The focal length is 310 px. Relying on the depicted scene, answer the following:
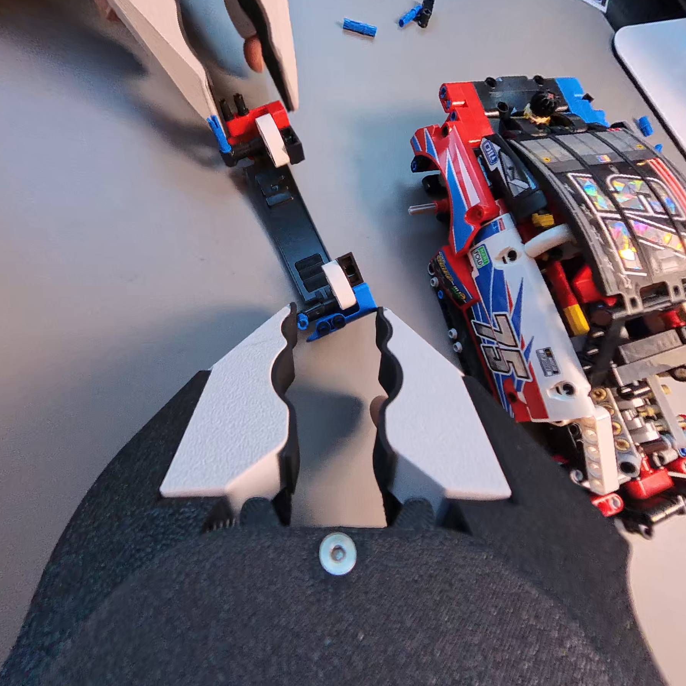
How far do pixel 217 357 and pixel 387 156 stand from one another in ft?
0.541

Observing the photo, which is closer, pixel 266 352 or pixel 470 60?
pixel 266 352

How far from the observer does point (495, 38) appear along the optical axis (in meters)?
0.245

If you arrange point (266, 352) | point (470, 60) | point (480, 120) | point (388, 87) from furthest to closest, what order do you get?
point (470, 60)
point (388, 87)
point (480, 120)
point (266, 352)

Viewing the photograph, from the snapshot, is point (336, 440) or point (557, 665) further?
point (336, 440)

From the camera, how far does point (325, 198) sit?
0.184 meters

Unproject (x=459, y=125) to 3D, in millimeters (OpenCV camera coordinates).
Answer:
(58, -109, 153)

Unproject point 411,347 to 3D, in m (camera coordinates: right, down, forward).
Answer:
(0.023, 0.001, 0.105)

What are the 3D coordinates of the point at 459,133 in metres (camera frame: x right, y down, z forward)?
(0.058, -0.104, 0.152)

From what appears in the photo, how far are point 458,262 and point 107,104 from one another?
0.709ft

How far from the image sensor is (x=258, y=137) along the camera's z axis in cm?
16.1

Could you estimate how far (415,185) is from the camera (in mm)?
198

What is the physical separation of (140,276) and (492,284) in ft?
0.577

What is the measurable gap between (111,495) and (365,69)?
0.275m

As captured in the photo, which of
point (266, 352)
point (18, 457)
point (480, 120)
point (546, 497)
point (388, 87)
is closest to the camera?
point (546, 497)

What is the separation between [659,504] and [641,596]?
0.215 ft

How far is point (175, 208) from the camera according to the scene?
166mm

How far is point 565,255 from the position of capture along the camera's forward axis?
14.8cm

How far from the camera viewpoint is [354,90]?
0.677 ft

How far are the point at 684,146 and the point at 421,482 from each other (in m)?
0.373

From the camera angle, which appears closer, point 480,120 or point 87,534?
point 87,534

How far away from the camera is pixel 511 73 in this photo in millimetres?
239

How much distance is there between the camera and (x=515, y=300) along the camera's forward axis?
0.143 metres
